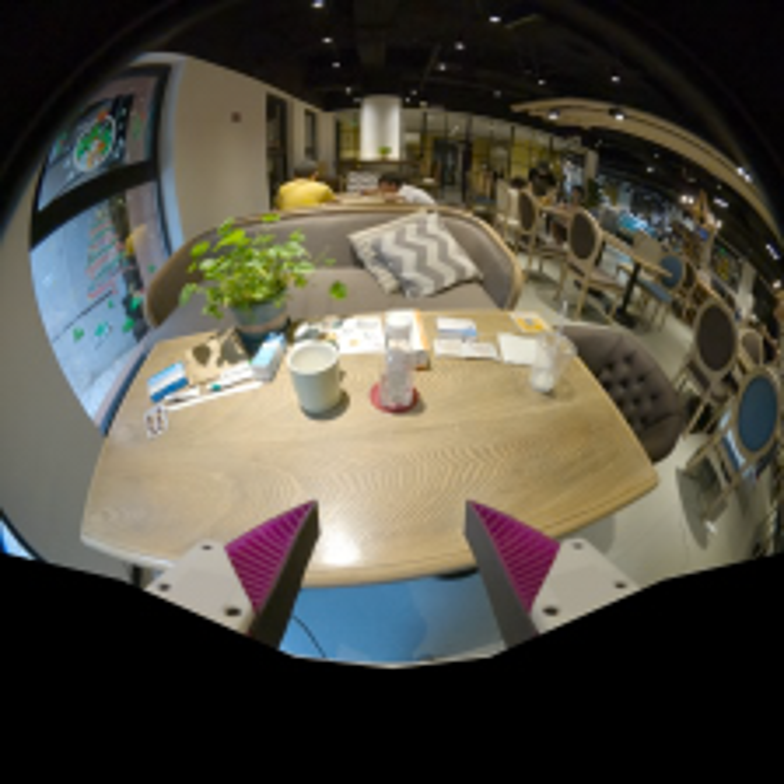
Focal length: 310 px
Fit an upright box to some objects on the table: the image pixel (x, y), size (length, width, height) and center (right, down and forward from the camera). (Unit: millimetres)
white ceramic mug: [313, 365], [92, 88, 95], [-133, -23, 523] mm

